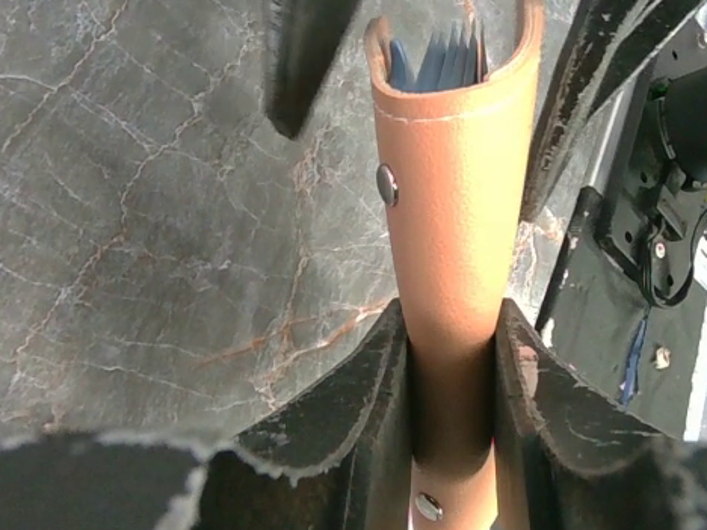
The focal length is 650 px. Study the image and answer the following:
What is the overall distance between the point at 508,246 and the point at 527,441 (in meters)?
0.043

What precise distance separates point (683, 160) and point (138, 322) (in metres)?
0.282

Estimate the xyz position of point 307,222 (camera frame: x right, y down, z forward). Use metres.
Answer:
(-0.015, -0.014, 0.225)

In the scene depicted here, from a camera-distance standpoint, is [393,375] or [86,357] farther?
[86,357]

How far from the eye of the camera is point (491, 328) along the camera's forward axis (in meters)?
0.115

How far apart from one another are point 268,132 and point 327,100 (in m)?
0.028

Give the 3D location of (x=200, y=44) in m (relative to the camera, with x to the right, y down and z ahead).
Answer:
(-0.048, -0.070, 0.214)

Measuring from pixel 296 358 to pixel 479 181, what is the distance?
132mm

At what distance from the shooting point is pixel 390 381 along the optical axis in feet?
0.319

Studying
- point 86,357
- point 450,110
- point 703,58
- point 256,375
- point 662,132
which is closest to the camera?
point 450,110

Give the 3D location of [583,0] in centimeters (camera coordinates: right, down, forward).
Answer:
(4.2, -4.9, 11.3)

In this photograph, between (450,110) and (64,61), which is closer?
(450,110)

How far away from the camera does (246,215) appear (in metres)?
0.214

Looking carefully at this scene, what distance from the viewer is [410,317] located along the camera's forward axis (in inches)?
4.56

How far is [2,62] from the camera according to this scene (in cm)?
18.4

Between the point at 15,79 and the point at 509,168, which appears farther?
the point at 15,79

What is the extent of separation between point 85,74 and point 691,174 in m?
0.294

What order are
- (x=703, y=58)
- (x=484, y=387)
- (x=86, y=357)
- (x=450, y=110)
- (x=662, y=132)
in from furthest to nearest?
1. (x=703, y=58)
2. (x=662, y=132)
3. (x=86, y=357)
4. (x=484, y=387)
5. (x=450, y=110)

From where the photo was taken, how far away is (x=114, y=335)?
0.189 m

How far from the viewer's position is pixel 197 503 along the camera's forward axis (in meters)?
0.034

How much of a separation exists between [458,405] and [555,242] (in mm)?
190

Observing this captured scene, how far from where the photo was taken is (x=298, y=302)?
0.719 feet

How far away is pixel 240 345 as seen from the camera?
20.7 cm
